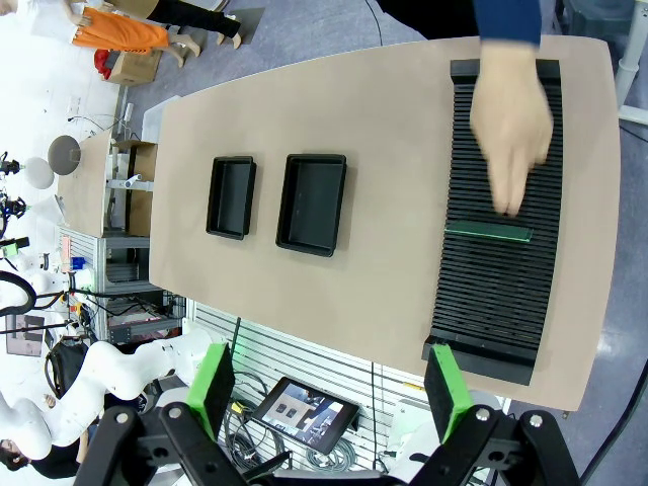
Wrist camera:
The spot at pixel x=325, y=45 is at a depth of one hundred seventy centimetres.
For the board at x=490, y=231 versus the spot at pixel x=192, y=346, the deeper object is the spot at pixel x=192, y=346.
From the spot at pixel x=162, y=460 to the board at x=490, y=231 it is fifty-one centimetres.
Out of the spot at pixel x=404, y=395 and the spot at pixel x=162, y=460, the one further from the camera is the spot at pixel x=404, y=395.
